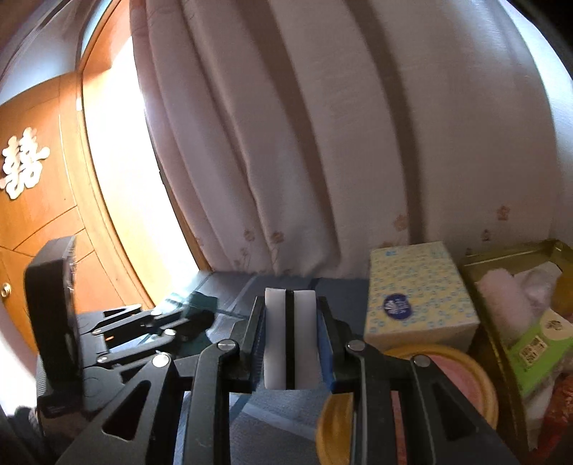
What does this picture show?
Black robotic gripper parts are in front of a white object with a dark stripe, with a patterned box, a round tub and an open container of packaged things to the right, and a pale curtain behind.
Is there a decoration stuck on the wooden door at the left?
Yes, a pale, cut-out decoration is on the wooden surface at the left.
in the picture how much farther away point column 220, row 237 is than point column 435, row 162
My estimate is 17.0 centimetres.
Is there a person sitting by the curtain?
No, nobody is there.
